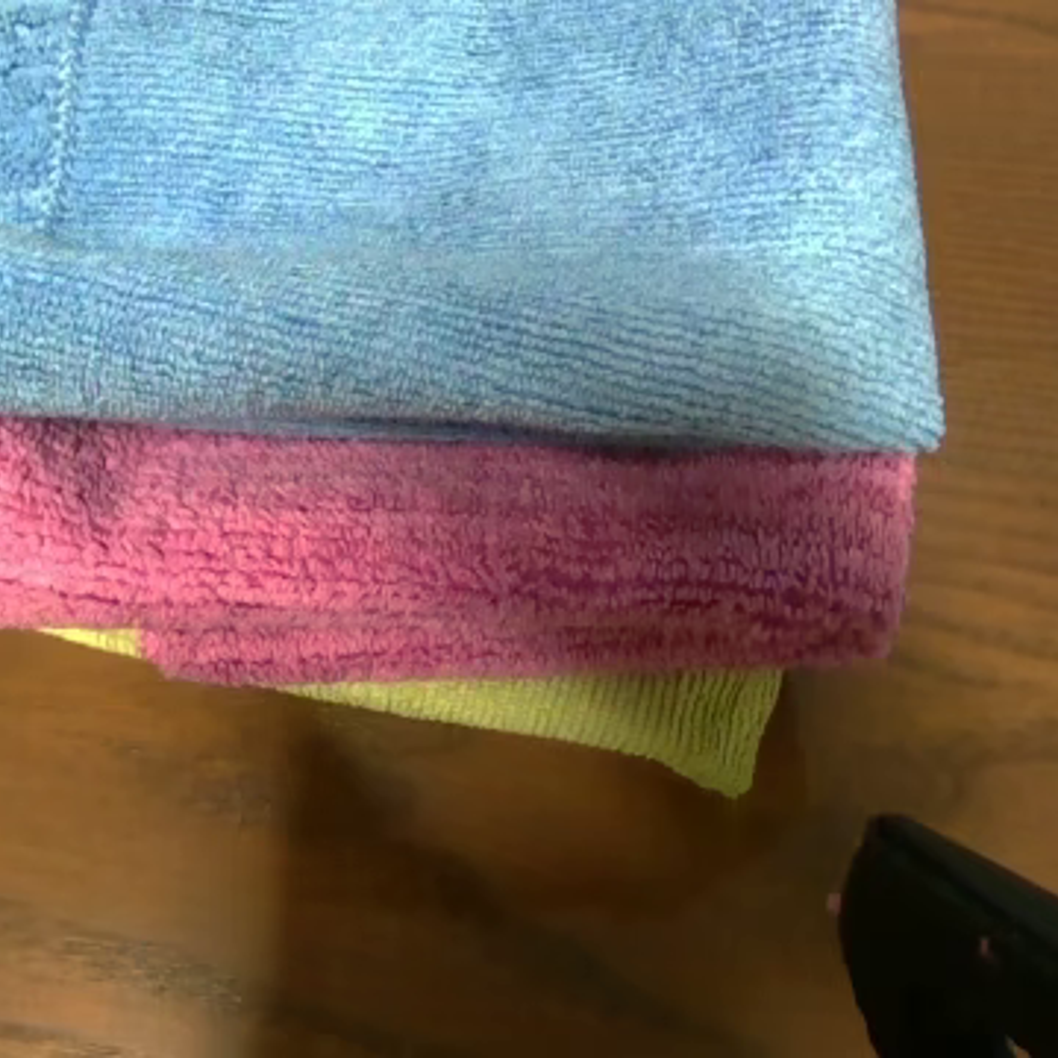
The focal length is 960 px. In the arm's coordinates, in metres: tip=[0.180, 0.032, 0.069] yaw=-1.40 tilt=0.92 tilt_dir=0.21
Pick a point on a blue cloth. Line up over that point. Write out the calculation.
Blue cloth: at (442, 207)
Going straight down, the gripper lands at: (407, 930)
Gap right in the image ≈ 0.007 m
Gap up in the image ≈ 0.095 m
Image right, in the arm's axes = (cos(yaw), sin(yaw)) = (cos(-1.40), sin(-1.40)) = (0.170, -0.985)
Image up, in the arm's axes = (-sin(yaw), cos(yaw)) = (0.985, 0.170)
Move = gap right · image right + gap up · image up = 0.007 · (0.170, -0.985) + 0.095 · (0.985, 0.170) = (0.095, 0.009) m
Goal = tip + move = (0.180, 0.032) + (0.095, 0.009) = (0.275, 0.041) m
Distance to move = √(0.095² + 0.009²) = 0.095 m
Lined up to begin with (within 0.02 m)? 0.095 ≥ 0.02, so no
